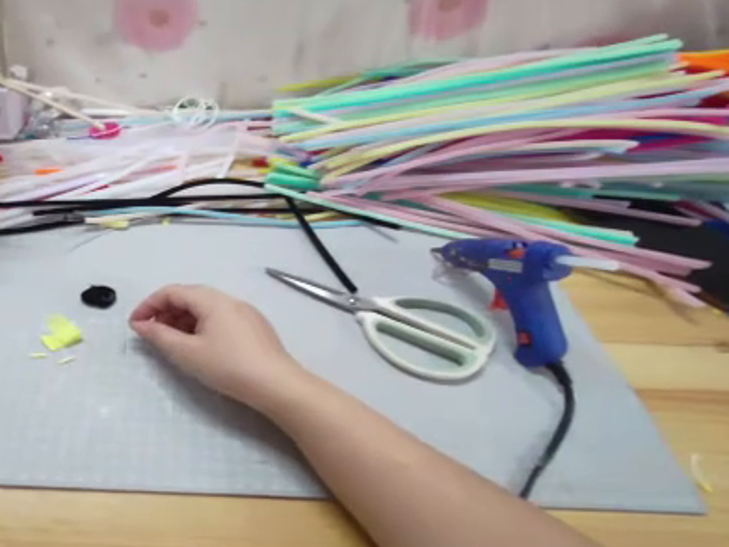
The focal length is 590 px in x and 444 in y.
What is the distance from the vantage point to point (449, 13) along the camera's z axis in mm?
598

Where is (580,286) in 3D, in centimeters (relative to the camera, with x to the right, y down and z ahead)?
(15.5, 1.7, 55.7)

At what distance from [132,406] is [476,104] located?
410 mm

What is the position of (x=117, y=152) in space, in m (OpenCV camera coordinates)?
(-0.225, -0.151, 0.518)

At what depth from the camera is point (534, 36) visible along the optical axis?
0.643m

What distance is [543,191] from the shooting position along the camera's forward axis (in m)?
0.557

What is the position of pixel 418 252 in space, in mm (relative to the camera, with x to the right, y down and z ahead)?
(35, -21, 529)

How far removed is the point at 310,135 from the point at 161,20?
197 millimetres

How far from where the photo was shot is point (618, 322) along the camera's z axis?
0.531 metres

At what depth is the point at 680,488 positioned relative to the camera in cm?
41.4

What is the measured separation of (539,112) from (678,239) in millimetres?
181

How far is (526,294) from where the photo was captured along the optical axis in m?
0.442

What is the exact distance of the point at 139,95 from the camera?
1.899 feet

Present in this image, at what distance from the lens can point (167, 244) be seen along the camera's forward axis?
45.7 centimetres

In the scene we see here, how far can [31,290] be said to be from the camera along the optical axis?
0.376 metres
